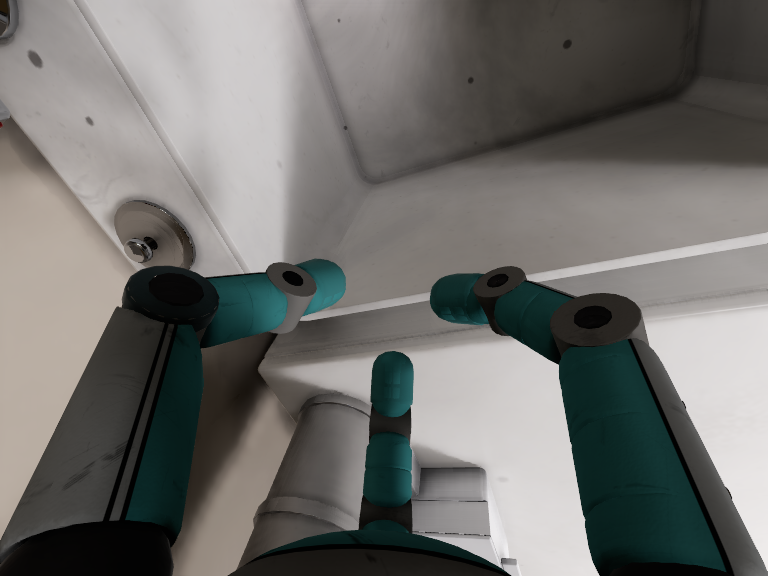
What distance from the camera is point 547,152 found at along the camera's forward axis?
414mm

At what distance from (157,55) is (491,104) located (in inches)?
15.14

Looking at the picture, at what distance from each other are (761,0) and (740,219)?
253 mm

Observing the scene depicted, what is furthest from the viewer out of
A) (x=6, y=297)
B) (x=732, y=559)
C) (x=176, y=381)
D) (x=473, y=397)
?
(x=473, y=397)

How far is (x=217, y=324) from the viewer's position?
0.319 feet

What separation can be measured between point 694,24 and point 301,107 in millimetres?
455

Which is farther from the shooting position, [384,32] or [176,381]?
[384,32]

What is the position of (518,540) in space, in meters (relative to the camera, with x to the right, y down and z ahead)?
(0.201, 0.378, 0.506)

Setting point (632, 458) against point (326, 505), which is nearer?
point (632, 458)

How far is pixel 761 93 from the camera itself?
0.319 meters

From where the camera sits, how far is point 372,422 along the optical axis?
16.2 cm

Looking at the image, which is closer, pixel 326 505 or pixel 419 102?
pixel 326 505

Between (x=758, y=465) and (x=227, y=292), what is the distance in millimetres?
505

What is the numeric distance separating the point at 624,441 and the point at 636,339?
1.18 inches

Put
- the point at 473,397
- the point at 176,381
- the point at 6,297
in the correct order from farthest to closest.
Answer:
the point at 473,397, the point at 6,297, the point at 176,381

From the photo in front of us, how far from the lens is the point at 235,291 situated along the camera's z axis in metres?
0.103

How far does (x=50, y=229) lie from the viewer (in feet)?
0.875

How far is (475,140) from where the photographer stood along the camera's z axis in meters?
0.484

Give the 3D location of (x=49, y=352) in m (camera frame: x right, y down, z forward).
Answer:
(-0.250, 0.048, 0.253)

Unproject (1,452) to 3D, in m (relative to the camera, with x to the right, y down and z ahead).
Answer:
(-0.250, 0.107, 0.221)

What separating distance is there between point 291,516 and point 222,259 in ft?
0.727

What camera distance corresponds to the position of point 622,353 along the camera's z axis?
0.078 m

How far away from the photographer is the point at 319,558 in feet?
0.093
